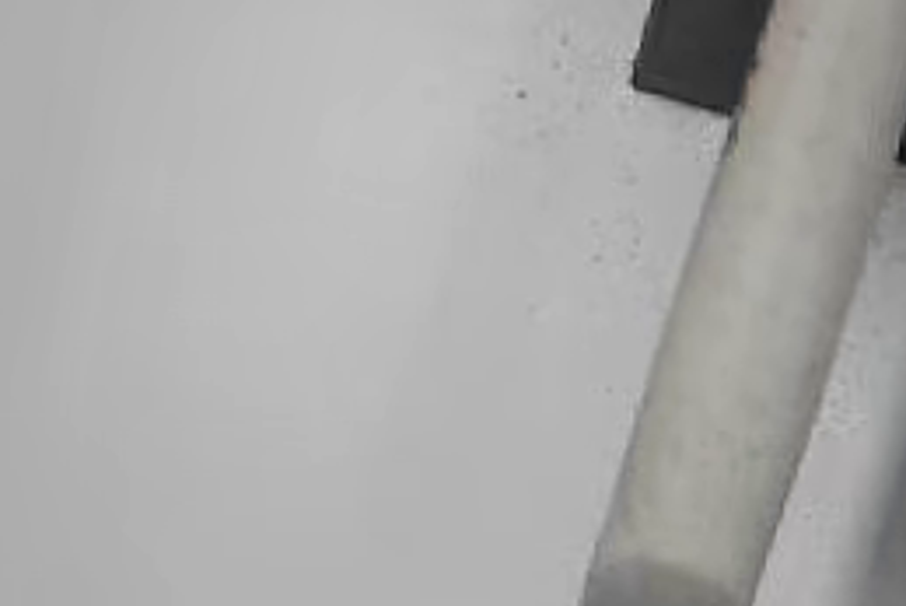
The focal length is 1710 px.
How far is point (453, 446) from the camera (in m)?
0.34
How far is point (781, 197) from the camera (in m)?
0.18
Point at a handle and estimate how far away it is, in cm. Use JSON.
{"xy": [732, 397], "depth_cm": 18.1}
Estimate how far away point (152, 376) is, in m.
0.34
